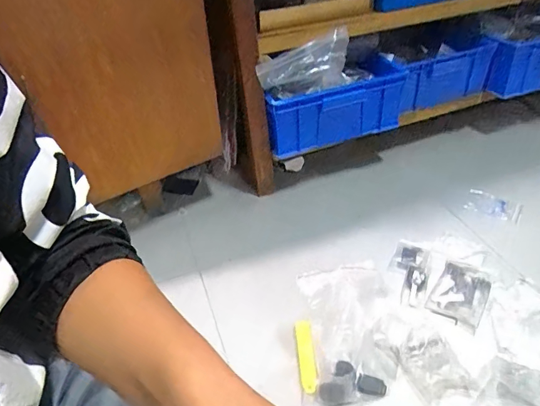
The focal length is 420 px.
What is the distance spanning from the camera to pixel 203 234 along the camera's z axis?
3.204 feet

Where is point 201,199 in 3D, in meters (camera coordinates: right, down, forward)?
(-0.171, -0.009, 1.041)

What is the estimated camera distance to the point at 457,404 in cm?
63.9

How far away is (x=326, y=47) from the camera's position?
34.11 inches

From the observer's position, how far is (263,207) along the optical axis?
101.4 cm

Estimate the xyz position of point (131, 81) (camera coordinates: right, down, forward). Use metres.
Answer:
(-0.253, -0.221, 0.760)

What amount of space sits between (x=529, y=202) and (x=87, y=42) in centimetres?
111.3

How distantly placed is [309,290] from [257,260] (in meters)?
0.298

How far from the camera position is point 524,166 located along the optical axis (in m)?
1.083

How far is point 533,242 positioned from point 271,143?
0.767m

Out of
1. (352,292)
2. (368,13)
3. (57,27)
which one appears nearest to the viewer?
(352,292)

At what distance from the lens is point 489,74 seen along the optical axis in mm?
1063

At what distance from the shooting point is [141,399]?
0.211 metres

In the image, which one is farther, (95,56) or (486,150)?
(486,150)

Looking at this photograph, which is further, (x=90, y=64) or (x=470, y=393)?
(x=90, y=64)

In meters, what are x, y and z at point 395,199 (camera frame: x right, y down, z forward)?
(0.324, -0.009, 1.085)

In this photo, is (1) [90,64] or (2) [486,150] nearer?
(1) [90,64]

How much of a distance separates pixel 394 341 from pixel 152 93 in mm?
618

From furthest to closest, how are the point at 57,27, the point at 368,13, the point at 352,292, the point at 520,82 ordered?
the point at 520,82 > the point at 368,13 > the point at 57,27 > the point at 352,292

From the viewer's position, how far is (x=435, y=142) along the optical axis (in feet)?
3.690

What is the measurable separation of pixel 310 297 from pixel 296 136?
421 mm

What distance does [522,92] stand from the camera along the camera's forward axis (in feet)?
3.697

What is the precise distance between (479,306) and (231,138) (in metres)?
0.656
